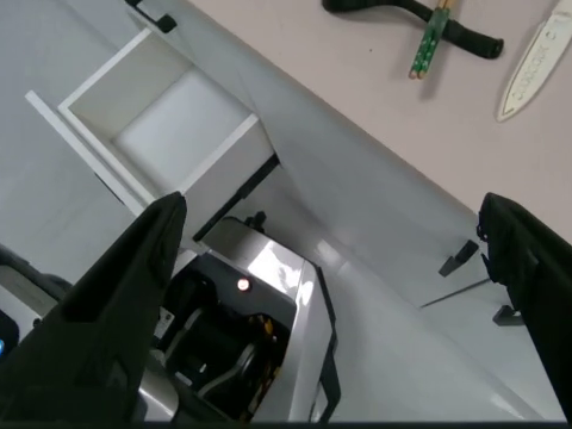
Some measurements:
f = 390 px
Give me the range from the camera to the spot at <147, 190>. [metres] Return JSON. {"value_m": 0.682}
please estimate depth for the spot at <277, 364>
[metres] Return JSON. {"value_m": 0.895}
The spot at <274, 182> — depth? [metres] Return JSON. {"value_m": 1.095}
In this image, is the spot at <409, 203> over 0.9 m away from the camera? Return JSON. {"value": false}
How far does the camera sit from the spot at <241, 225>? [metres] Return JSON. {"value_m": 0.916}
What's the camera's distance to the spot at <530, 386>? [metres] Return JSON. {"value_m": 0.664}
